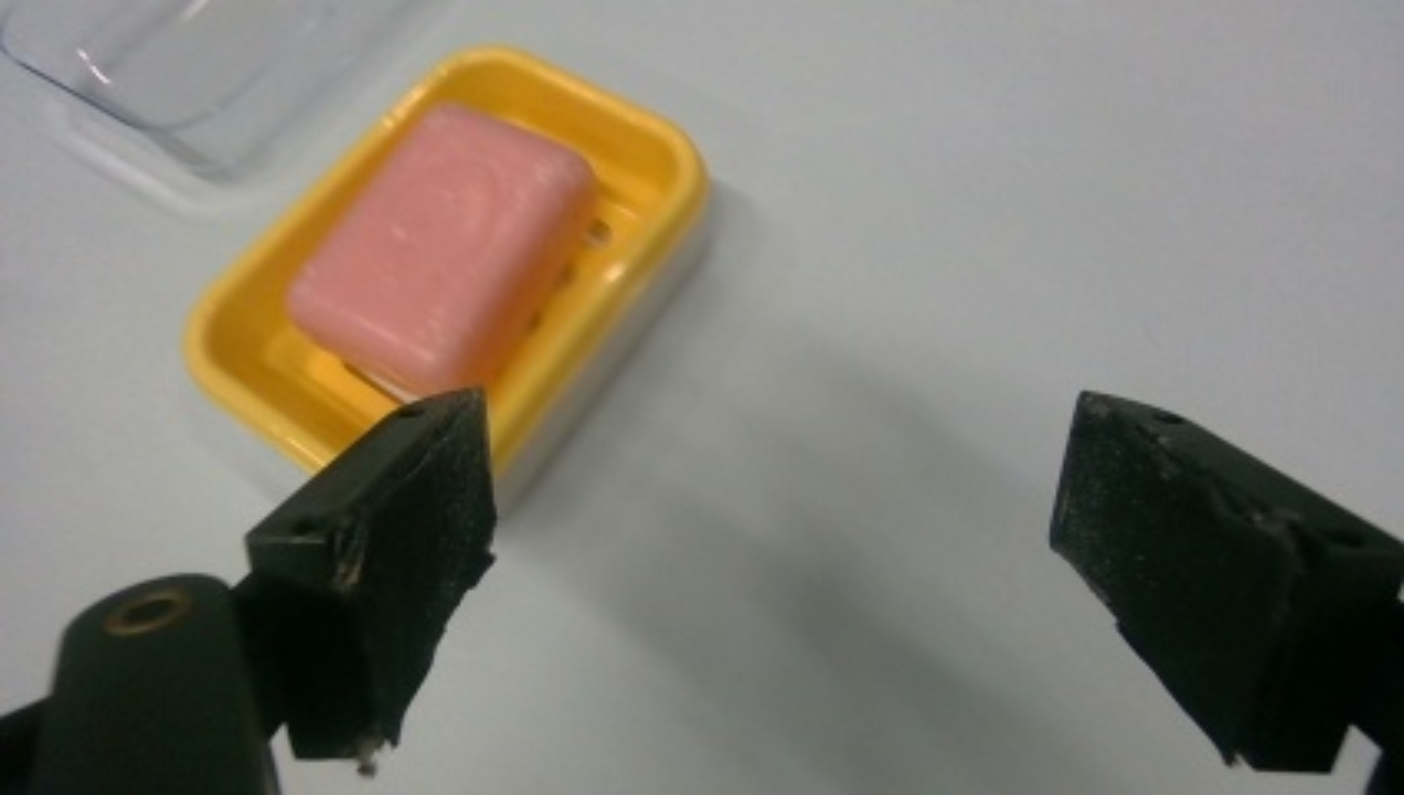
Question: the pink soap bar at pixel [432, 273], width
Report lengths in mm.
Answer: 55 mm, roughly.

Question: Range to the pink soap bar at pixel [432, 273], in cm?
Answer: Maybe 17.7 cm.

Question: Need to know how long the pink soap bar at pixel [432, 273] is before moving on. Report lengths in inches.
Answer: I'd put the pink soap bar at pixel [432, 273] at 3.0 in.

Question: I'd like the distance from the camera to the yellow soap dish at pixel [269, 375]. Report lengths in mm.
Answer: The camera is 192 mm from the yellow soap dish at pixel [269, 375].

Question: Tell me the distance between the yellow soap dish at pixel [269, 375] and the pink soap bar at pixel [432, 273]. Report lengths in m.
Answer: ~0.057 m

